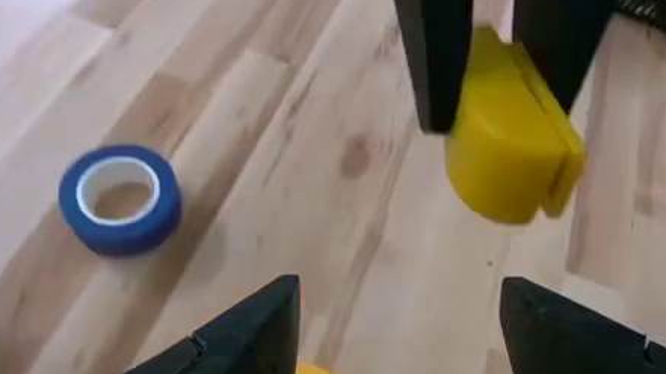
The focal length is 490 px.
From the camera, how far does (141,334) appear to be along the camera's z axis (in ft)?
0.865

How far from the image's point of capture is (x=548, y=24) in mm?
86

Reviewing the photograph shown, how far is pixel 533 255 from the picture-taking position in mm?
318

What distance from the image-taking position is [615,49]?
436mm

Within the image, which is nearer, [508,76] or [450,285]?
[508,76]

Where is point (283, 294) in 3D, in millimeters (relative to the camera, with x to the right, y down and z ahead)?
(-9, 20, 91)

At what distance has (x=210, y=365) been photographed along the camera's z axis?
0.065 metres

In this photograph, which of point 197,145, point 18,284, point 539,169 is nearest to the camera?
point 539,169

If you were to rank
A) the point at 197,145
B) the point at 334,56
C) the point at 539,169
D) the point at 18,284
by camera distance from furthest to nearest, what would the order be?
the point at 334,56, the point at 197,145, the point at 18,284, the point at 539,169

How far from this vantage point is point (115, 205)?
0.298 m

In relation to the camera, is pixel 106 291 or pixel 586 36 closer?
pixel 586 36

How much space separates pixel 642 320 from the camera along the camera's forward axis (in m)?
0.303

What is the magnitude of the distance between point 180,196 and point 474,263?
18.7 cm

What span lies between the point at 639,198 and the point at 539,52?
0.330 metres

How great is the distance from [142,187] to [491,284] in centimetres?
22.5

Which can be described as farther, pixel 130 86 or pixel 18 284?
pixel 130 86

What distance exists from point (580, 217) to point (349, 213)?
167 mm

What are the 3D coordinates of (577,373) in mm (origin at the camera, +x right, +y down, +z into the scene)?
(38, 29, 72)

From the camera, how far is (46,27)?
1.188ft

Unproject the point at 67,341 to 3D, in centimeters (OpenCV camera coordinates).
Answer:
(-13.9, 8.2, 25.7)

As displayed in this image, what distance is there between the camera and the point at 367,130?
13.89 inches

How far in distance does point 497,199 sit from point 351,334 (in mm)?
214

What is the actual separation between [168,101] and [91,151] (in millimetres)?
72
